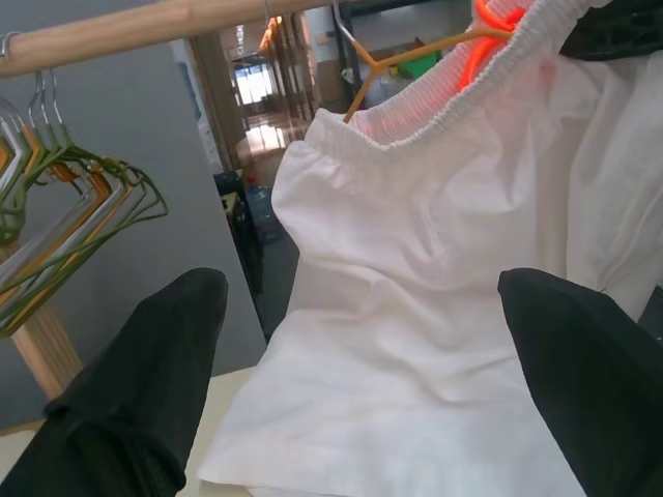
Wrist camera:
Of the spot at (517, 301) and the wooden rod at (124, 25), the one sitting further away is the wooden rod at (124, 25).
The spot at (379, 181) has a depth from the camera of 25.5 centimetres.
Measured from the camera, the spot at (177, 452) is 7.0 centimetres away.
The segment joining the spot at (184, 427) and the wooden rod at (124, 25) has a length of 32.0 centimetres.
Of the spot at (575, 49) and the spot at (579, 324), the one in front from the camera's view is the spot at (579, 324).
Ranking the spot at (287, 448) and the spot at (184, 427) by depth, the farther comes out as the spot at (287, 448).
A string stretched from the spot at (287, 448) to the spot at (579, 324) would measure 27.1 centimetres.
